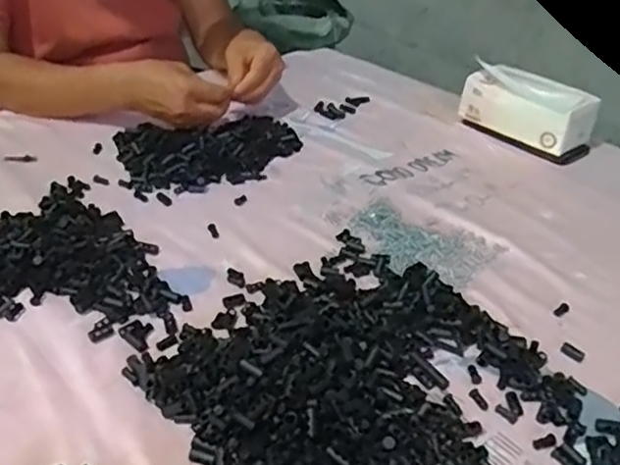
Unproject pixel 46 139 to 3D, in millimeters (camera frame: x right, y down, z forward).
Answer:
(-322, -113, 794)

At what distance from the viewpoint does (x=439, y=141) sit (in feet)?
2.886

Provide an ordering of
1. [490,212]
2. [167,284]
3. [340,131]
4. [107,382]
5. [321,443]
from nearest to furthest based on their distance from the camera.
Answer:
[321,443] < [107,382] < [167,284] < [490,212] < [340,131]

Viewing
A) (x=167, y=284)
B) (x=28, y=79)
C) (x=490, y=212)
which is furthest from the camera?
(x=28, y=79)

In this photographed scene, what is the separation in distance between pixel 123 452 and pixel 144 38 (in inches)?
31.12

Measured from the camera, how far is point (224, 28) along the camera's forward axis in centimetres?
117.6

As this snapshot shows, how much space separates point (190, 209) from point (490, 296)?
31.7 centimetres

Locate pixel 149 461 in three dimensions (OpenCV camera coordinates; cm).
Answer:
(-10.5, 15.0, 42.6)

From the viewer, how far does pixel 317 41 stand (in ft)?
4.260

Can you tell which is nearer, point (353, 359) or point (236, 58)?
point (353, 359)

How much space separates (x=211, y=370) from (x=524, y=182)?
501 millimetres

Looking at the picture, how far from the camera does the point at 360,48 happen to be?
1421 mm

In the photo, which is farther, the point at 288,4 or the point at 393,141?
the point at 288,4

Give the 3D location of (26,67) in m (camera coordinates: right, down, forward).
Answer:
(-0.351, -0.205, 0.808)

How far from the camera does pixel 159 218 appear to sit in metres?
0.668

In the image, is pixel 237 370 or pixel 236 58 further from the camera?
pixel 236 58

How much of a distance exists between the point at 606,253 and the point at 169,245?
0.449 meters

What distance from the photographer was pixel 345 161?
81.8cm

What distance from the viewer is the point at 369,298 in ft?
1.844

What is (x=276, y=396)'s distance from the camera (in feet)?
1.433

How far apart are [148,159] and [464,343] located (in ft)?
1.380

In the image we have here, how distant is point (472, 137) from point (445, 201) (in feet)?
0.643

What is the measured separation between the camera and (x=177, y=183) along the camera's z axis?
0.719 metres
